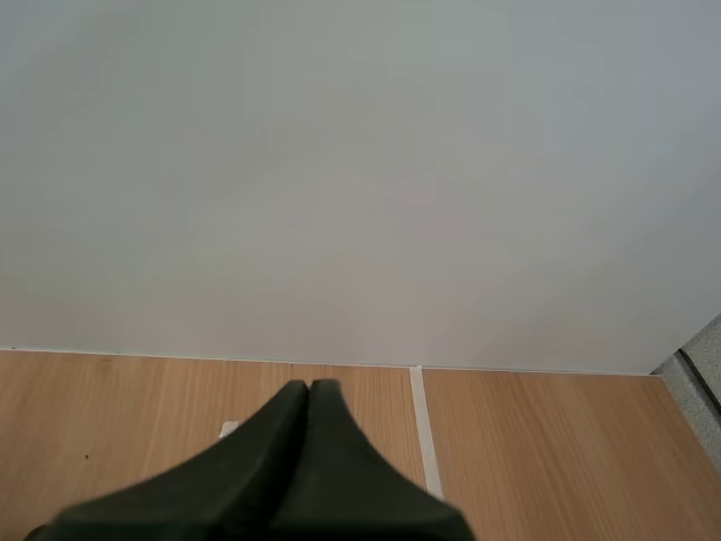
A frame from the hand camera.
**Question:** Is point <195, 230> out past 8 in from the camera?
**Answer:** Yes

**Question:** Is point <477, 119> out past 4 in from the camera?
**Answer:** Yes

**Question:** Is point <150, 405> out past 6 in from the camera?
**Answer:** Yes

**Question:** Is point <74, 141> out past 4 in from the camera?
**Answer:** Yes

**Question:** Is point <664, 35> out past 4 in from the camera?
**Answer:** Yes

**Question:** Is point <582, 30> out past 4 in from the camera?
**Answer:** Yes

